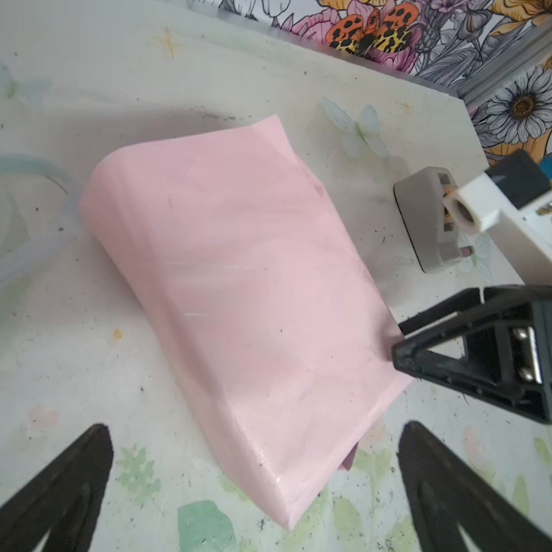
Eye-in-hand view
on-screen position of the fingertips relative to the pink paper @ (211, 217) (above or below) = below
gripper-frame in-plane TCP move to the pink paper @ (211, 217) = 2.6 cm to the left, then 2.7 cm up
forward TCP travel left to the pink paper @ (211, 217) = 12.2 cm
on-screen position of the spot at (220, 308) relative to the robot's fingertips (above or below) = above
